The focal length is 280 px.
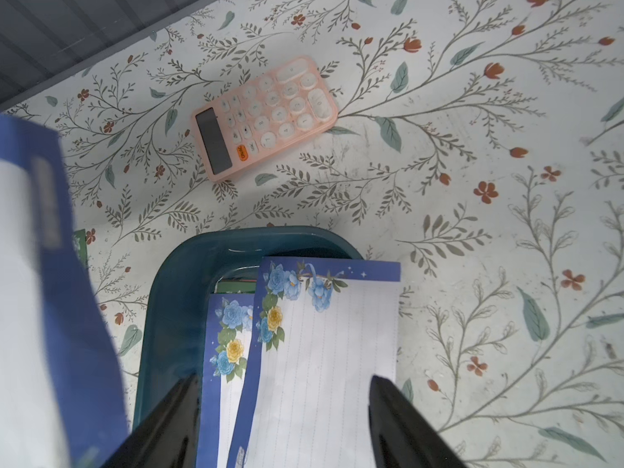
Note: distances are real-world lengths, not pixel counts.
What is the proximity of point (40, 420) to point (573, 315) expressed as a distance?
29.5 cm

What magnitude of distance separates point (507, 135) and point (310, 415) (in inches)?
10.11

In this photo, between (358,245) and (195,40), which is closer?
(358,245)

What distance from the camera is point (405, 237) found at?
0.246 metres

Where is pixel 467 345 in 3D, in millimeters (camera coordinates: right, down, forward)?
(114, 77, 221)

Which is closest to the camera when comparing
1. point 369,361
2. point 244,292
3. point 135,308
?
point 369,361

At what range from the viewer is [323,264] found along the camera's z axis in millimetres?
198

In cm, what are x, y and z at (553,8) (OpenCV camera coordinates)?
(21.1, -18.5, 26.8)

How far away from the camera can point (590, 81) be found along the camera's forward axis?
0.249m

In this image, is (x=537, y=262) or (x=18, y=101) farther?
(x=18, y=101)

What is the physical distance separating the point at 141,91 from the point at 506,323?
44.0cm

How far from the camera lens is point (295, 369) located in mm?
198

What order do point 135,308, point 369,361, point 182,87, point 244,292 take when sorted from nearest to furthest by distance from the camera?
point 369,361 → point 244,292 → point 135,308 → point 182,87

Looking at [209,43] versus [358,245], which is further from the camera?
[209,43]

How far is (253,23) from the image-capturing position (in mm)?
328

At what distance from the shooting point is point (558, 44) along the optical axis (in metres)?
0.260

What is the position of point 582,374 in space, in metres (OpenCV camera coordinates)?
(0.180, 0.088, 0.207)

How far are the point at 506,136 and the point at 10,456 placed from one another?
1.091 ft

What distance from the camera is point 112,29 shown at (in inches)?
14.93

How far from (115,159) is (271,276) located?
252 mm

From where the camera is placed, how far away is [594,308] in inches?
8.43

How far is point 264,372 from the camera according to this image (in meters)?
0.214

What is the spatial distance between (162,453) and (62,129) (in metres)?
0.455
